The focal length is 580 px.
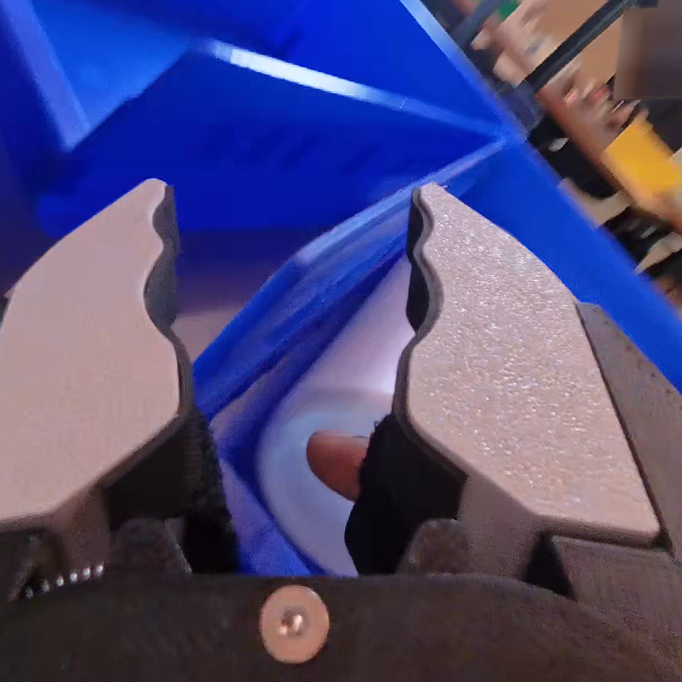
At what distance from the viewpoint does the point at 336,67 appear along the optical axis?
16.29 inches

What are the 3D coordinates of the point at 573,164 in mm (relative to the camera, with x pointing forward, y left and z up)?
(1759, -701, 554)

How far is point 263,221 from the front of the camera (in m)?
0.283

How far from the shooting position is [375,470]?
15.5 centimetres

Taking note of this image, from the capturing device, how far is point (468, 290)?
0.097 metres

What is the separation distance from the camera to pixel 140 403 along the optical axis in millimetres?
76

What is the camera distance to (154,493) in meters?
0.076

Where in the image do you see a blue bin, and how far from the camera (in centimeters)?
(567, 250), 35.7 centimeters

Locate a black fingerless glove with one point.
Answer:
(387, 501)

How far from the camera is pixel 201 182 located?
215mm

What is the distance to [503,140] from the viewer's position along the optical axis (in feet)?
1.086
